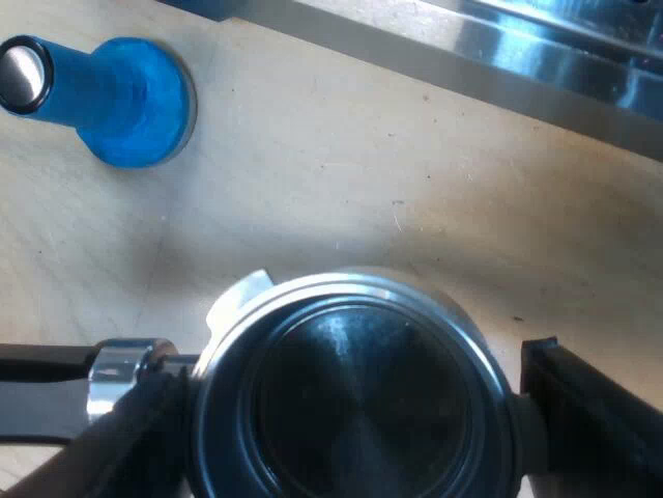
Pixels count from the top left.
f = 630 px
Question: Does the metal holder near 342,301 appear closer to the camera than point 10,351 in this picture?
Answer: Yes.

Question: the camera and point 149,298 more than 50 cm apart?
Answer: No.

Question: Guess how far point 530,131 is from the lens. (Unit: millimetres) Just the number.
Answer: 225

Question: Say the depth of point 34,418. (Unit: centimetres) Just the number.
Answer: 14.5

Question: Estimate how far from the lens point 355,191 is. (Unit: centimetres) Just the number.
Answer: 24.3

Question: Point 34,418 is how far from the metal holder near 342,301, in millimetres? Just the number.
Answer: 82

